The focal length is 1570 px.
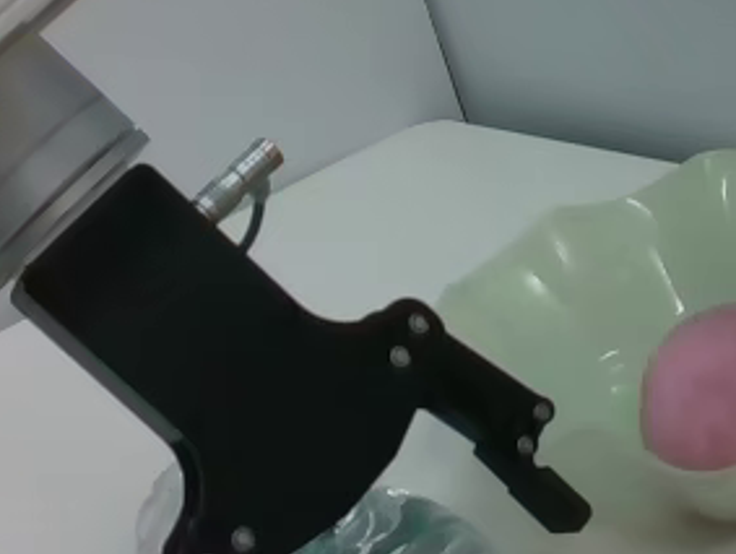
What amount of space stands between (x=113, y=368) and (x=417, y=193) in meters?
0.519

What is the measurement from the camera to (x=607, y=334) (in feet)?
1.988

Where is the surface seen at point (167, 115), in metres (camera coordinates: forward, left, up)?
(0.923, 0.114, 0.093)

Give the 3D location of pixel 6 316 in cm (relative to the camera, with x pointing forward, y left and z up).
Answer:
(91.8, 20.0, -2.1)

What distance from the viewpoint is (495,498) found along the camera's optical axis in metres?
0.562

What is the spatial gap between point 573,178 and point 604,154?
0.097 ft

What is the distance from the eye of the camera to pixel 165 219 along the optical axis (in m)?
0.374

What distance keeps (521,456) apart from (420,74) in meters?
0.603

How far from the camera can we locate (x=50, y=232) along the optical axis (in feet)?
1.209

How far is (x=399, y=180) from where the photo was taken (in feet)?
2.989

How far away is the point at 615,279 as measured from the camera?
2.012 ft

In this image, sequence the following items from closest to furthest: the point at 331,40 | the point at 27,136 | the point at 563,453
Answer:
the point at 27,136 → the point at 563,453 → the point at 331,40

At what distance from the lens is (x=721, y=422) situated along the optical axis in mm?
472

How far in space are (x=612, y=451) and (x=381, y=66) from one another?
1.771 ft

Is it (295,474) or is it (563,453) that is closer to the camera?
(295,474)

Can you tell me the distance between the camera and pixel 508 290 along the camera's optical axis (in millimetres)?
591

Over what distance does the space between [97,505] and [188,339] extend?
30.9cm

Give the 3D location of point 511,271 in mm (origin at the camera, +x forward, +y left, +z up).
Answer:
(597, -54, 2)

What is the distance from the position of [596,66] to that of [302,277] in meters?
0.195

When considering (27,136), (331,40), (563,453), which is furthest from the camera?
(331,40)

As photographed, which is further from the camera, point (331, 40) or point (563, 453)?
point (331, 40)

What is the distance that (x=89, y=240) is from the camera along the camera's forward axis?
371mm
